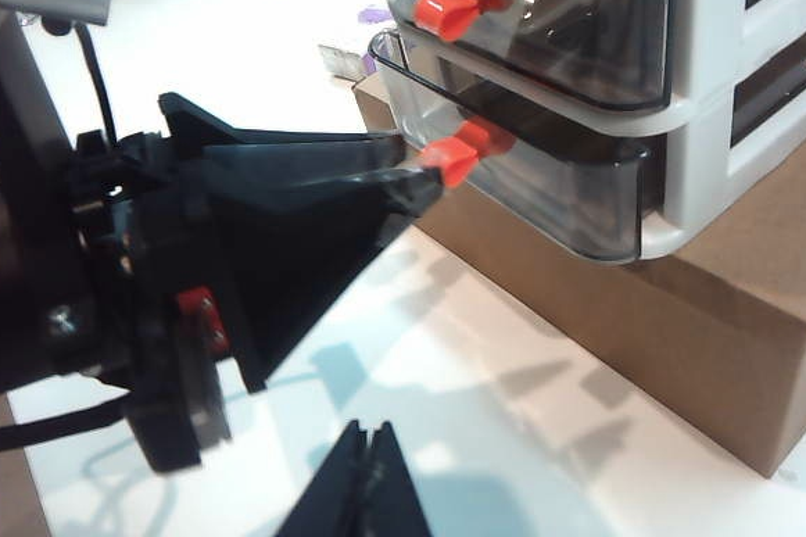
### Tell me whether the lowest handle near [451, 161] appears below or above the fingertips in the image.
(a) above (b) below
a

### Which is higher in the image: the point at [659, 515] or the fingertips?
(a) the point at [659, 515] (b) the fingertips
b

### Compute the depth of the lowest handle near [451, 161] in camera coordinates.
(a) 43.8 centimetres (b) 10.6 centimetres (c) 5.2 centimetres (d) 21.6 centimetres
d

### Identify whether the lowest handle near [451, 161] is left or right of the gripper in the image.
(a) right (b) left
a

